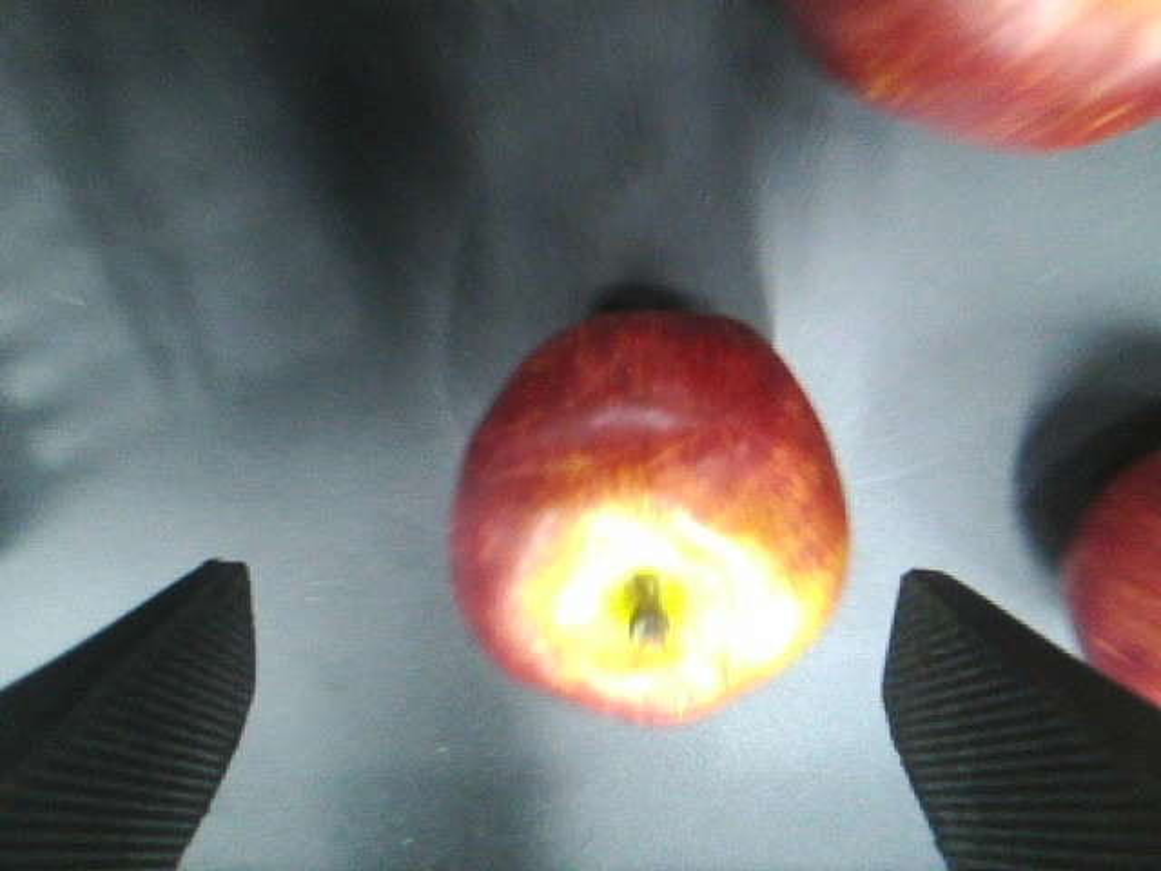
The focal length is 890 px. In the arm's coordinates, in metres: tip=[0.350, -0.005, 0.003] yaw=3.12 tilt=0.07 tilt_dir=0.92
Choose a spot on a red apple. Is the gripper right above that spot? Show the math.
Red apple: pixel (650, 519)
Where the gripper would land: (596, 521)
Error right in the image ≈ 0.009 m
Error up in the image ≈ 0.001 m
Image right, in the arm's axes = (cos(yaw), sin(yaw)) = (cos(3.12), sin(3.12)) = (-1.000, 0.022)
Image up, in the arm's axes = (-sin(yaw), cos(yaw)) = (-0.022, -1.000)
Move = error right × image right + error up × image up = 0.009 × (-1.000, 0.022) + 0.001 × (-0.022, -1.000) = (-0.009, -0.001) m
Target = tip + move = (0.350, -0.005) + (-0.009, -0.001) = (0.341, -0.006) m
Length of the move = √((-0.009)² + (-0.001)²) = 0.009 m
Lined up (within 0.02 m)? 0.009 < 0.02, so yes
